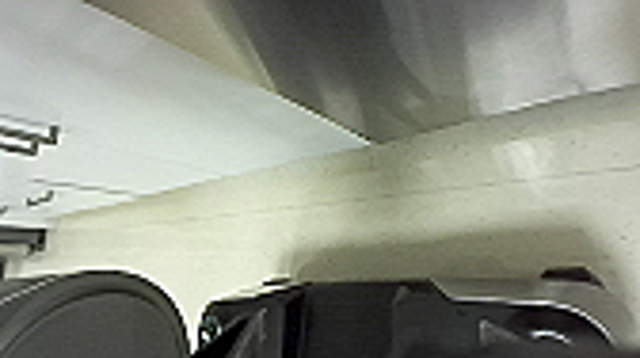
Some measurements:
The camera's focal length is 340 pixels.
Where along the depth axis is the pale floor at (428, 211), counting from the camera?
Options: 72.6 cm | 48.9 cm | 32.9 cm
72.6 cm
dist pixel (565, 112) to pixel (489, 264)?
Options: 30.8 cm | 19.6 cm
30.8 cm
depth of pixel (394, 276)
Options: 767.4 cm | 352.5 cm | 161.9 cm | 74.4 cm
74.4 cm
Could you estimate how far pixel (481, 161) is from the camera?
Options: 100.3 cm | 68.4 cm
68.4 cm
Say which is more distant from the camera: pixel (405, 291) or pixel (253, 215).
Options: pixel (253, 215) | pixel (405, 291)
pixel (253, 215)
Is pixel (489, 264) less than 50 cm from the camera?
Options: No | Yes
No
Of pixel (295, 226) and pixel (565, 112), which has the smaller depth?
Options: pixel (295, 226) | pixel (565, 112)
pixel (565, 112)
